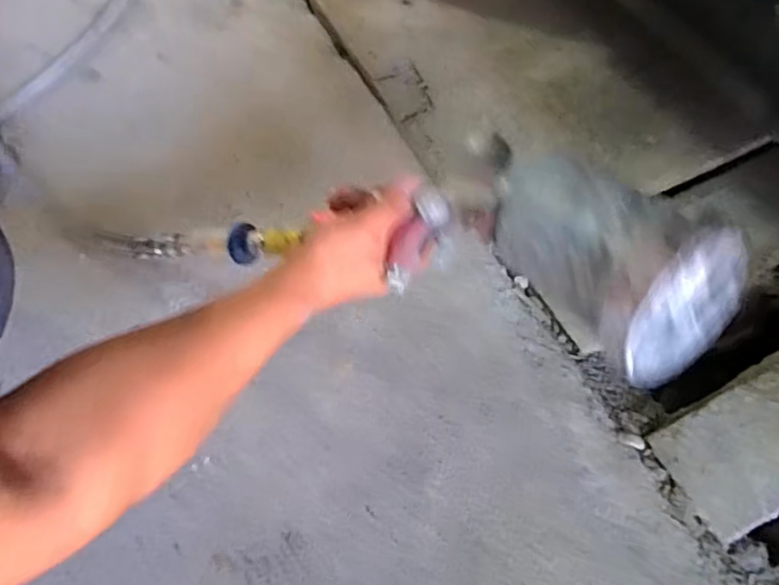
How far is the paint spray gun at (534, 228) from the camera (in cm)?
45.8
